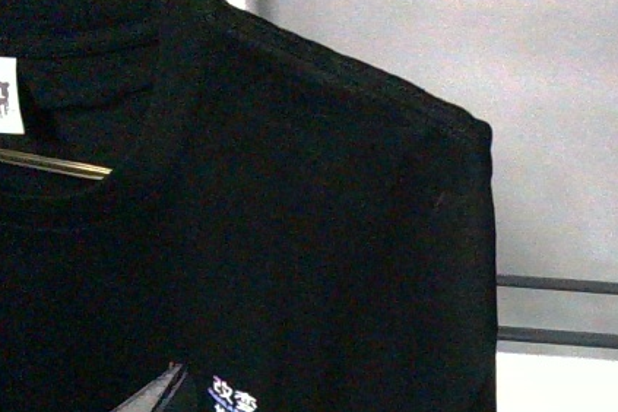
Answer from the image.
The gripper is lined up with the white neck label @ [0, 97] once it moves 17 cm left and 1 cm up.
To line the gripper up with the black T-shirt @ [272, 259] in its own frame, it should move 5 cm left and 5 cm down.
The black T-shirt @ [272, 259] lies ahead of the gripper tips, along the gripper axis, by 15 cm.
